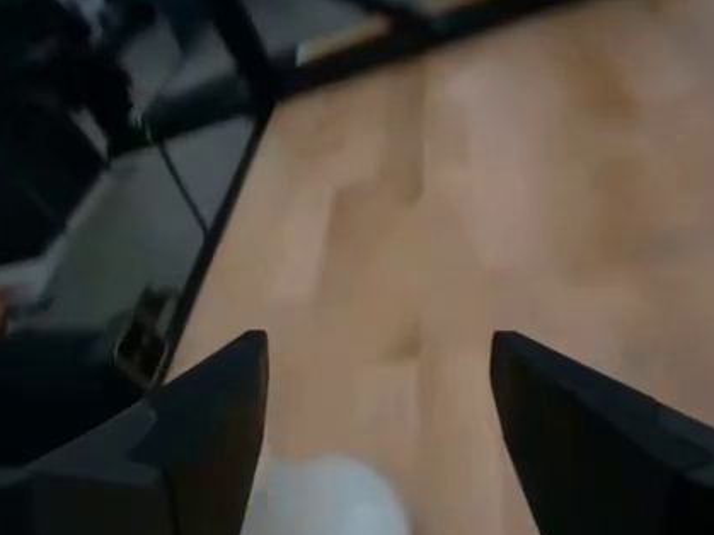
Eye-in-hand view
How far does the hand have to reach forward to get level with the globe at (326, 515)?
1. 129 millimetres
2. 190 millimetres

1

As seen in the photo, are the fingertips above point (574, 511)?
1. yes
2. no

1

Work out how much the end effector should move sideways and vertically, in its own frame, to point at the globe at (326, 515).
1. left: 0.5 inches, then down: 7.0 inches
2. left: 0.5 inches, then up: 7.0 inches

1

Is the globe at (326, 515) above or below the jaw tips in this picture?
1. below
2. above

1

